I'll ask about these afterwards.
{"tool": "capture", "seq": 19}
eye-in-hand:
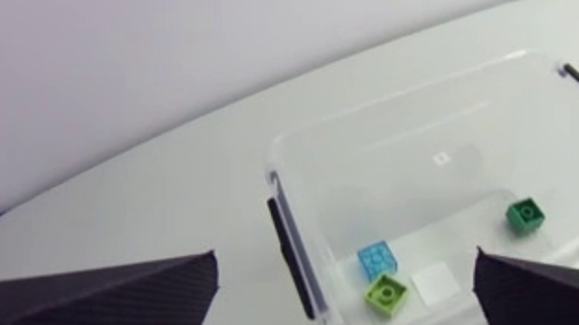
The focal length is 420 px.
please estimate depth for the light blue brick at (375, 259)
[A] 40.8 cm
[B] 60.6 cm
A

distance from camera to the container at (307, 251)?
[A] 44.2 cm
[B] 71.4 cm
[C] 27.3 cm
C

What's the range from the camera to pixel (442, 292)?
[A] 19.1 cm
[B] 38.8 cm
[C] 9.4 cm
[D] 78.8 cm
B

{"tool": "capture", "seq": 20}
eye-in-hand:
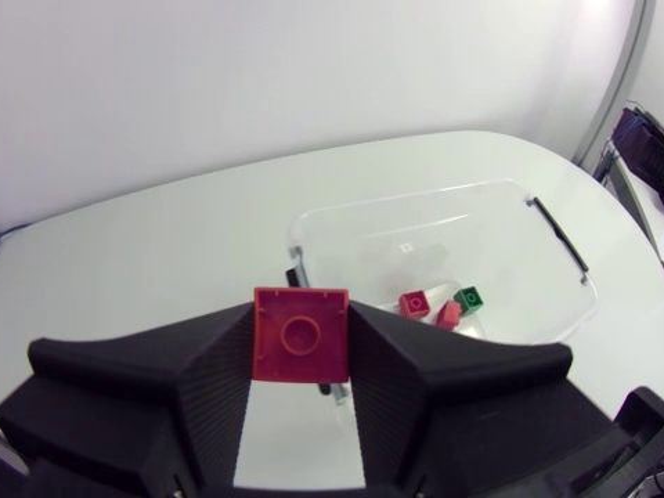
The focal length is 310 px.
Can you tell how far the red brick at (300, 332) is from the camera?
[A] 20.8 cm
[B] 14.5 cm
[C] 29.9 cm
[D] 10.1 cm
D

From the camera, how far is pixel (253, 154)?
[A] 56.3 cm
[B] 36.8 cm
A

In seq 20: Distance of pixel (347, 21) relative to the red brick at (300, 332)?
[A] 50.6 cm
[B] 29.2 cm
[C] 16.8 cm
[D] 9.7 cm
A

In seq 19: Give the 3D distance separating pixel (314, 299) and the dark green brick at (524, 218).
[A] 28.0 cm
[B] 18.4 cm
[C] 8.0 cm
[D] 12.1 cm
A

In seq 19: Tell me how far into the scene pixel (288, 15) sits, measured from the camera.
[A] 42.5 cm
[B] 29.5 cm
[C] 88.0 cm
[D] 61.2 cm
D

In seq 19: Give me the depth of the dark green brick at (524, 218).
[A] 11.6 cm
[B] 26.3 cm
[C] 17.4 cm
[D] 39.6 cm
D

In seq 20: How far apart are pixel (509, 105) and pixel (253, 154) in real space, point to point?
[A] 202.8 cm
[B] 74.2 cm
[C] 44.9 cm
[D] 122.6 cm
B

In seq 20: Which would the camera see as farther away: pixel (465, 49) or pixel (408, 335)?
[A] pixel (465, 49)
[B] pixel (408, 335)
A

